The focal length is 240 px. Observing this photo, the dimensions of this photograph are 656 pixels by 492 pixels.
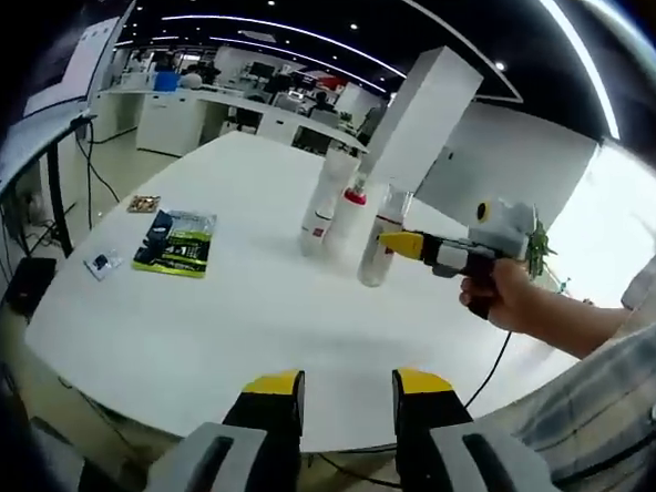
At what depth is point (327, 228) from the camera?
1.309 ft

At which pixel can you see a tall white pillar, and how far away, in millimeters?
[423,116], 2333 millimeters

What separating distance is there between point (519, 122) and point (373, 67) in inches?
145.48

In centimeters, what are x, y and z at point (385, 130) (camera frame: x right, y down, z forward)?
(70.3, -150.5, 269.6)

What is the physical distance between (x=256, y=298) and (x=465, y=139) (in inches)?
149.15

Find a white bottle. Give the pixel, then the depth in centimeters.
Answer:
(317, 216), 38.8 centimeters

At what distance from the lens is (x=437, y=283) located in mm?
545

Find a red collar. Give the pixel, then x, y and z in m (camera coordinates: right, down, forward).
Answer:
[355,196], at (0.045, -0.084, 0.390)

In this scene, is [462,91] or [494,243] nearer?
[494,243]

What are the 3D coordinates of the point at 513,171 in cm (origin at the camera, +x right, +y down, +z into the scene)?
(219.7, -96.6, 206.3)

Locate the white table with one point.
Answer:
[235, 317]

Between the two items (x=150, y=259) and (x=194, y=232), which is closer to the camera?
(x=150, y=259)

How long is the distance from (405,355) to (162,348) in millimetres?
326

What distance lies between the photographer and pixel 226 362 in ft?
0.69

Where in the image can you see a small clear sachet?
(103, 264)

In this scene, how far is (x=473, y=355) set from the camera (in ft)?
1.20

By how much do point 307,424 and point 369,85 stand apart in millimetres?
6058

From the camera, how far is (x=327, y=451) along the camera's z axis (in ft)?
0.55

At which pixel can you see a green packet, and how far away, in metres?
(175,242), 0.307 metres

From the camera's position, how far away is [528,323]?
19.5 cm

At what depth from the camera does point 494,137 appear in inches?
93.12

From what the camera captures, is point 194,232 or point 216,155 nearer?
point 194,232

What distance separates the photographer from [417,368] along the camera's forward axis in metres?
0.30
